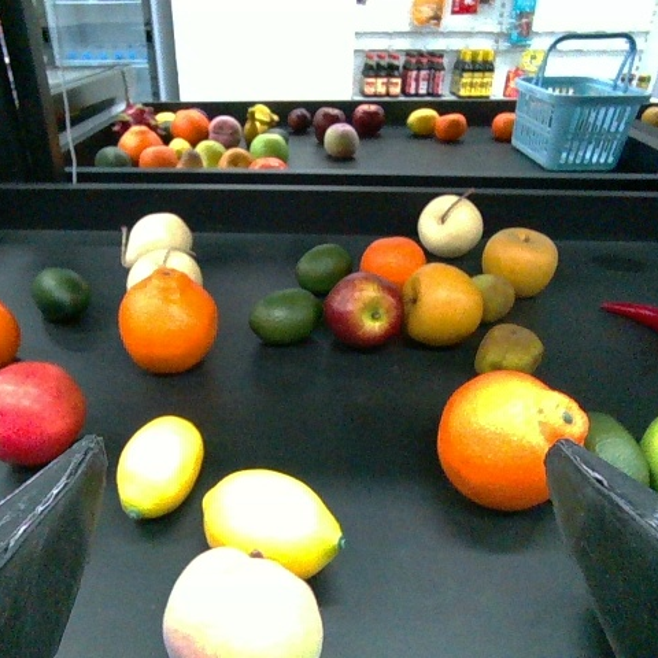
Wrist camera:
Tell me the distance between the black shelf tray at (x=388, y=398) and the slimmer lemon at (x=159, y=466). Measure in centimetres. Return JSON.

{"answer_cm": 24.0}

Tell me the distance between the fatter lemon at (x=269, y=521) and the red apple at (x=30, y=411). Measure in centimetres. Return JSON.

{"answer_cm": 20.8}

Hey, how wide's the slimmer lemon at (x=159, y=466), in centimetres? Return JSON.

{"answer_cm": 6.4}

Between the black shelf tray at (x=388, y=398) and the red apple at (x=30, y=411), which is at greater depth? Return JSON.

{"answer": "black shelf tray"}

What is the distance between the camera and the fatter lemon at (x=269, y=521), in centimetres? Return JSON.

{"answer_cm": 33.7}

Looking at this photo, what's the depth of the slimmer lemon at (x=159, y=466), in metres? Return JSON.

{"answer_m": 0.389}

